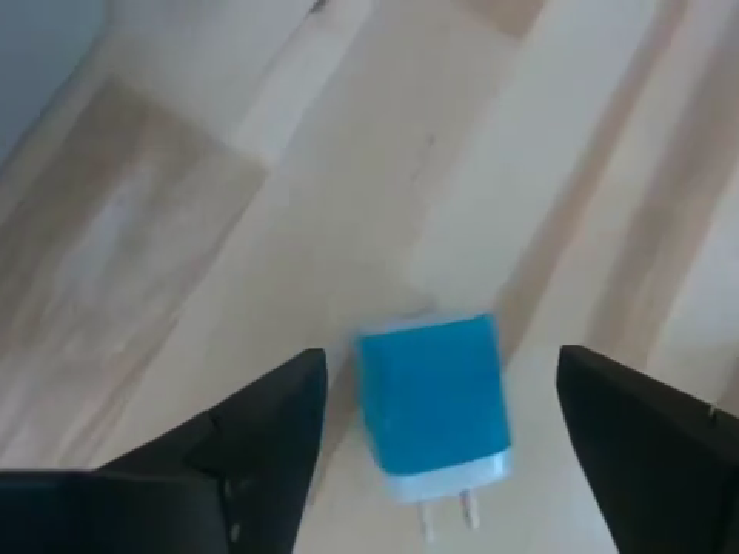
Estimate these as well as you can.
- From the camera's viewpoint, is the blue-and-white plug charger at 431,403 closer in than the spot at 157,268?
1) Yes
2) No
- 1) Yes
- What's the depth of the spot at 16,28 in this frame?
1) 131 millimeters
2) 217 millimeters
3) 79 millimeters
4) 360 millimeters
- 1) 131 millimeters
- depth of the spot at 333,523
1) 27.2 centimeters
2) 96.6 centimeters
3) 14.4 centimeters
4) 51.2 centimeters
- 3) 14.4 centimeters
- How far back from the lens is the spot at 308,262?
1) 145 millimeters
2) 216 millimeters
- 1) 145 millimeters
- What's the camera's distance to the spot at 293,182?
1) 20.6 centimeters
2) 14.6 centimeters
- 2) 14.6 centimeters
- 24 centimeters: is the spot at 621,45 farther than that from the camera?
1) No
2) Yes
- 1) No
